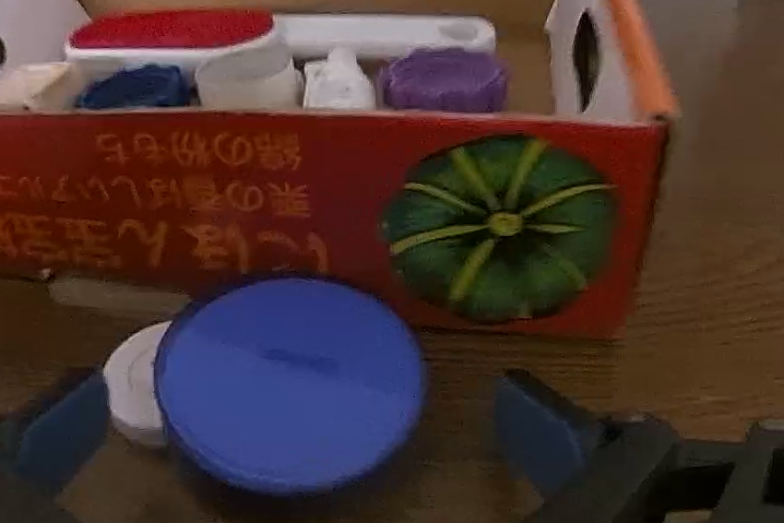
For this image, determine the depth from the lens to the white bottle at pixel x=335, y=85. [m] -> Depth: 0.263 metres.
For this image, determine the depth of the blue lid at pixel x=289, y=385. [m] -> Depth: 0.158 metres.
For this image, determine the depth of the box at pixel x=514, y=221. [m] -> Depth: 0.160 metres.
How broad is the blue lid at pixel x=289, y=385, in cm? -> It measures about 6.4 centimetres.
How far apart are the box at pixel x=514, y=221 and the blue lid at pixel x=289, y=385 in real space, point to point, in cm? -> My estimate is 6.6 centimetres.
